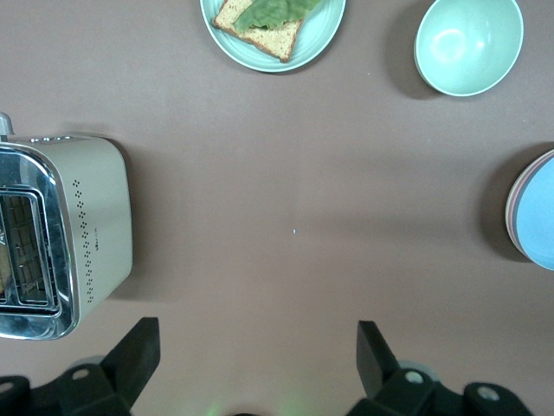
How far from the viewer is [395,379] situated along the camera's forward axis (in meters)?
0.106

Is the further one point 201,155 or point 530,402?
point 530,402

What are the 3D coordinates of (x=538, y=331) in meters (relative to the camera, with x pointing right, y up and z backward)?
(0.460, -0.213, -0.591)

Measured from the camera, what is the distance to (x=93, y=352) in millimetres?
637

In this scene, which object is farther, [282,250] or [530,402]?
[530,402]

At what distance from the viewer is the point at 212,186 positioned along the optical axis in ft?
1.786

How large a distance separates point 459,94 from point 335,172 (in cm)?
20.1

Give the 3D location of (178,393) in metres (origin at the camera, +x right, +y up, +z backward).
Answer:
(-0.199, -0.359, -0.656)

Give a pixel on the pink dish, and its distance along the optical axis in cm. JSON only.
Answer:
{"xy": [511, 209], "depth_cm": 50.7}

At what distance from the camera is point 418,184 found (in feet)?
1.744

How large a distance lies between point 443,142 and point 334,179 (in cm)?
17.5

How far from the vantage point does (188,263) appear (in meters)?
0.581

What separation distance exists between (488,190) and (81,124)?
2.142ft

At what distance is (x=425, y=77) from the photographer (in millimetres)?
448

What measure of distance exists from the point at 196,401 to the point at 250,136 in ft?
1.725

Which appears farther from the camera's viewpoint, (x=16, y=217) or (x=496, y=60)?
(x=496, y=60)

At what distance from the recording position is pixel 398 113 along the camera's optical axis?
0.505 meters

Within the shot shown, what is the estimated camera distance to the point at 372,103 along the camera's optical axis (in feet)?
1.649
